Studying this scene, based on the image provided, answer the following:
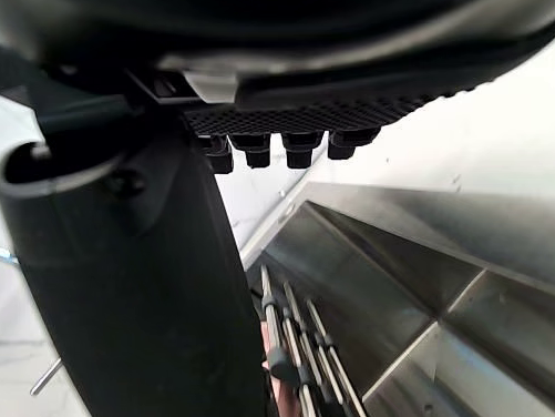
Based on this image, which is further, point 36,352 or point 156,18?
point 36,352

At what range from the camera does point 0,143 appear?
0.442m

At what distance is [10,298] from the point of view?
18.15 inches

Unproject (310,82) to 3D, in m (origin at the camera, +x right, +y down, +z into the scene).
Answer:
(0.005, -0.021, 0.057)

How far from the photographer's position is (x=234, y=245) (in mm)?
75

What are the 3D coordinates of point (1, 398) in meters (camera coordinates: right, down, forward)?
(-0.413, 0.284, 0.473)

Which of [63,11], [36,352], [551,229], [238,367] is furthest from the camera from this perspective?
[36,352]

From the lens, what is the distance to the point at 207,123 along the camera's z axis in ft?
0.248

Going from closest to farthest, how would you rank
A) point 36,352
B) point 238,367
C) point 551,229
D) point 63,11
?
point 63,11 < point 238,367 < point 551,229 < point 36,352

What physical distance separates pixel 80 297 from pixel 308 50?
50mm

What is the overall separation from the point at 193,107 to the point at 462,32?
0.046 metres

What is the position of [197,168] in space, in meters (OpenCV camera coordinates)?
(-0.015, -0.008, 0.064)

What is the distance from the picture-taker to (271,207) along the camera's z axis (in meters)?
0.507

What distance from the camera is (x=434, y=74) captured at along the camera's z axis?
0.055 m

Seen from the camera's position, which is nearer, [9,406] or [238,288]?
[238,288]

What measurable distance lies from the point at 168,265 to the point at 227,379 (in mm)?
28

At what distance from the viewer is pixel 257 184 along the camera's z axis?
0.503 m

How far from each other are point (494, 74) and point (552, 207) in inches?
5.76

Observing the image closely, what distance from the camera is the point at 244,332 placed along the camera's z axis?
6.9 cm

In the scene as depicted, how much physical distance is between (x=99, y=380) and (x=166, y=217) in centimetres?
3.1

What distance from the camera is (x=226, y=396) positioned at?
0.212 feet
